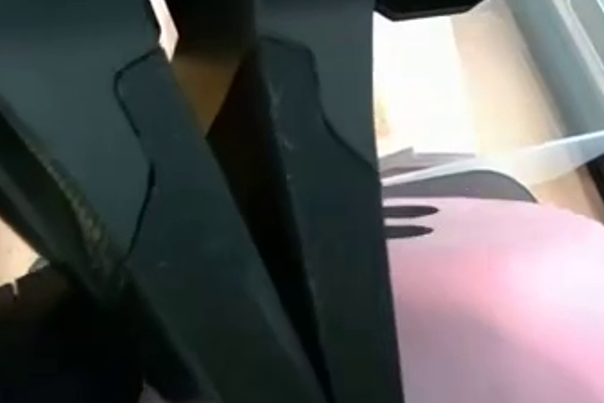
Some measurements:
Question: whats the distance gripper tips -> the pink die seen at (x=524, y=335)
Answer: 28 millimeters

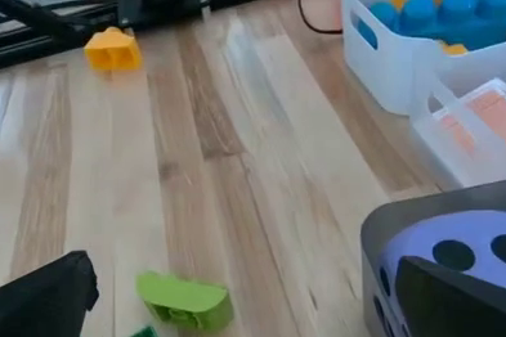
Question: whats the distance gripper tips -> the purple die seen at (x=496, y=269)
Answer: 141 millimeters

